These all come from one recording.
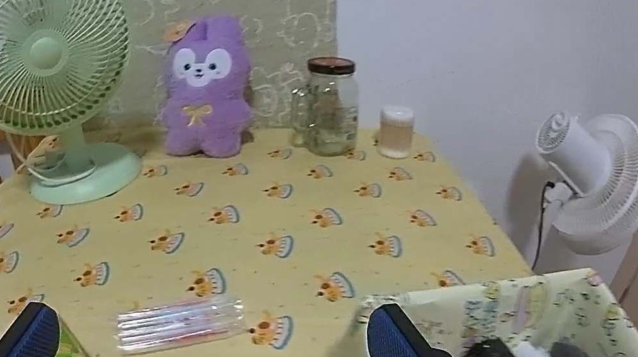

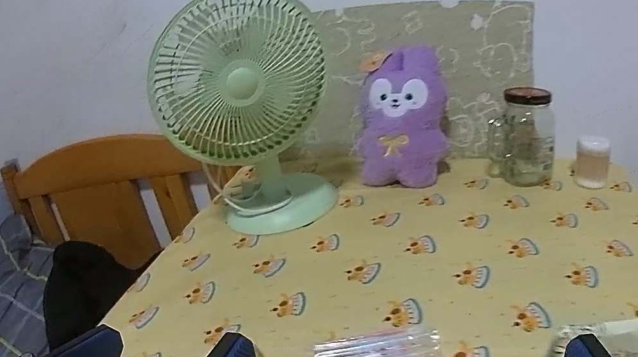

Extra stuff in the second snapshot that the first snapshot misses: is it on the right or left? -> left
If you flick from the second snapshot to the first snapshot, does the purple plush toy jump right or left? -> left
